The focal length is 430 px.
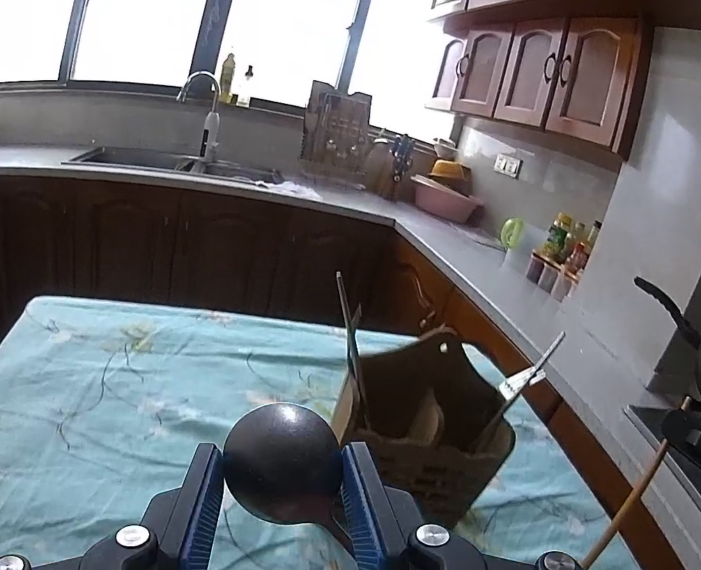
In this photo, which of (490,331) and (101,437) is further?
(490,331)

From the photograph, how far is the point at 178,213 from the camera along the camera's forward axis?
4.219 feet

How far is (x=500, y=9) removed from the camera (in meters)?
1.249

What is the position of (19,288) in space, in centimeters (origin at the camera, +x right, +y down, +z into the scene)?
(-116.0, -2.7, 120.9)

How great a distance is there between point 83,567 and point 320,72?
211.5 centimetres

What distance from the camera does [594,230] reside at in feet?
4.115

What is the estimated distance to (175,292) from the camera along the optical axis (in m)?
1.400

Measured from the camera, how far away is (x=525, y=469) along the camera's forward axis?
19.86 inches

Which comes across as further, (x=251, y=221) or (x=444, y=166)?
(x=444, y=166)

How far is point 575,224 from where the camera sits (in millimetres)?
1371

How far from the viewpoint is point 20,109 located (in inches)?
55.63

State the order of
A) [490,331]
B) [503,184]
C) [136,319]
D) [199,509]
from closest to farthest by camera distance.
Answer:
1. [199,509]
2. [136,319]
3. [490,331]
4. [503,184]

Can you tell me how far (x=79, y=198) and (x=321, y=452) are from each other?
1.389 m

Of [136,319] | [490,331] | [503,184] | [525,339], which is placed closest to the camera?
[136,319]

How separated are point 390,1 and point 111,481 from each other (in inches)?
87.39

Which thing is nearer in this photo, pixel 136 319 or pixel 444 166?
pixel 136 319

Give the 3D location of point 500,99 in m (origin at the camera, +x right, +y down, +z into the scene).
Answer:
(0.554, -0.674, 1.394)

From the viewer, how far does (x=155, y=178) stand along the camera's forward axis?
1216mm

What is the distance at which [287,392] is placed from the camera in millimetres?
513

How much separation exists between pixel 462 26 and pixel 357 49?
1.702 feet

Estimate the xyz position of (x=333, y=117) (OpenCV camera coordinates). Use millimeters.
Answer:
(-49, -672, 1645)

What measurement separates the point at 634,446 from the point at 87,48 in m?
2.334

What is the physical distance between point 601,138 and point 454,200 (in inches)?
34.15
